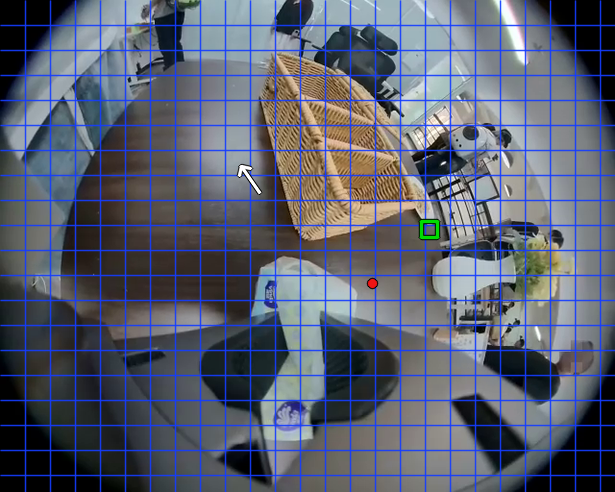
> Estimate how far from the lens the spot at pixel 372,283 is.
roughly 21.2 cm
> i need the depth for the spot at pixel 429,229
roughly 35.0 cm
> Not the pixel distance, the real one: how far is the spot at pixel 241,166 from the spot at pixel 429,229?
roughly 49.0 cm
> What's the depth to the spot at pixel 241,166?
roughly 16.4 cm
